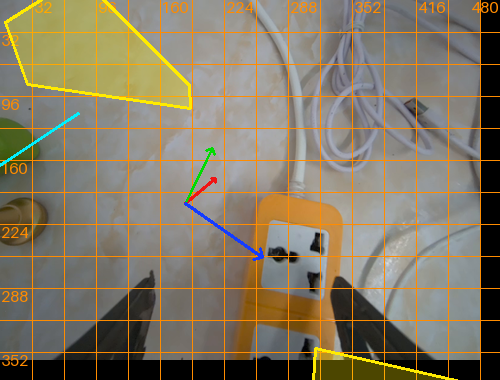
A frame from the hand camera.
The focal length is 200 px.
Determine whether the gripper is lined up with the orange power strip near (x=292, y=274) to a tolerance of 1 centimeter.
No.
